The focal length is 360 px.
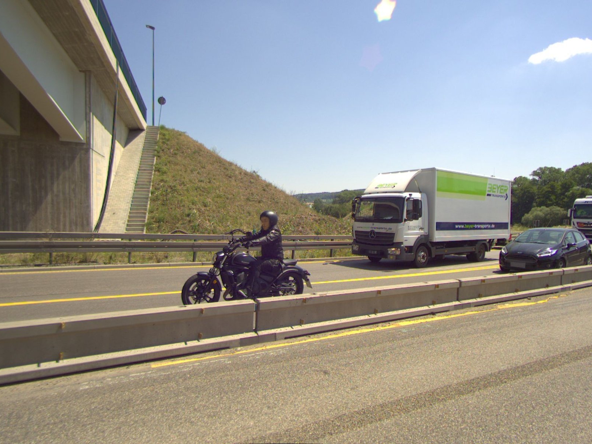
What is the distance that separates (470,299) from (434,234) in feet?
22.7

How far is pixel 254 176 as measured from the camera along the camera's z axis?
970 inches

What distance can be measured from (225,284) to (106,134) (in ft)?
52.3

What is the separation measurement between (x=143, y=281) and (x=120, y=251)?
509cm

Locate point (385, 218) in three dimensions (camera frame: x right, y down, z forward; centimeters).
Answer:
(316, -14, 1299)

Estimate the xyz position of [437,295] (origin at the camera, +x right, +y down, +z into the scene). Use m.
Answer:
(2.45, 1.22, 6.36)

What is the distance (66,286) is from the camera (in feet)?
23.0

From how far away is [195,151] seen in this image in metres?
24.4

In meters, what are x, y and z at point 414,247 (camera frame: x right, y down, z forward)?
(4.15, 0.87, 12.87)

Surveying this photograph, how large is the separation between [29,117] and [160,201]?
6414mm

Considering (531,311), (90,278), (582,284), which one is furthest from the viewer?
(582,284)

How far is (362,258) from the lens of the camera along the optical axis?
14466mm

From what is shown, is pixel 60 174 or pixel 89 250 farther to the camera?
pixel 60 174

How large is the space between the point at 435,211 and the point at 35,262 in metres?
12.8

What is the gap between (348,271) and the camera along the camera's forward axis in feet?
35.9

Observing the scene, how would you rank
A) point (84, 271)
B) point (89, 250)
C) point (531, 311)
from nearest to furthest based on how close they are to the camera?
point (531, 311) → point (84, 271) → point (89, 250)

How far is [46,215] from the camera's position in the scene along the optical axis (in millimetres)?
14049

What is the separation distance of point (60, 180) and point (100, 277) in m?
8.34

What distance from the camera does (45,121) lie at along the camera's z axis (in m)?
14.0

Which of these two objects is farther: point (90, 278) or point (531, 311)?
point (90, 278)

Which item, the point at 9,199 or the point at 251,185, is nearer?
the point at 9,199

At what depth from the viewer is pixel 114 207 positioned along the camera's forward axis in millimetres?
17278

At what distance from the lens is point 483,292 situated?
7.05m
